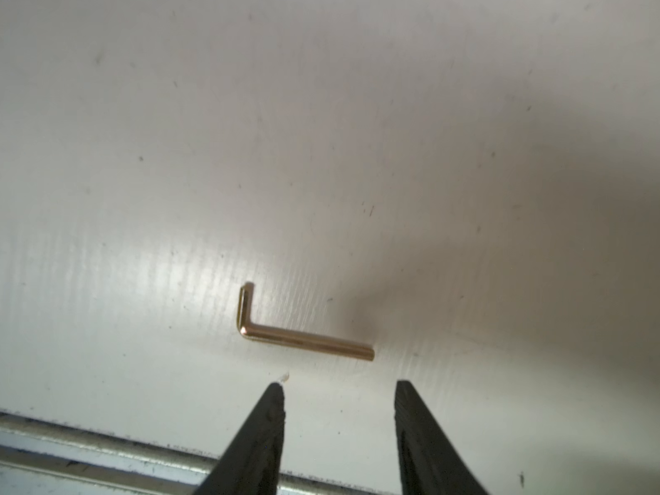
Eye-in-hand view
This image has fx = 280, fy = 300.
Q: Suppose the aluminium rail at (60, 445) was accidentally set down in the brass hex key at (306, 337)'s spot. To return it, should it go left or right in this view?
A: Left.
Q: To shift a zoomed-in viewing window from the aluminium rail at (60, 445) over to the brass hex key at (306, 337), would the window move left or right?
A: Right.
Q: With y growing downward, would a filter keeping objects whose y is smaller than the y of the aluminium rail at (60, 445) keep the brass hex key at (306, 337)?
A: Yes.
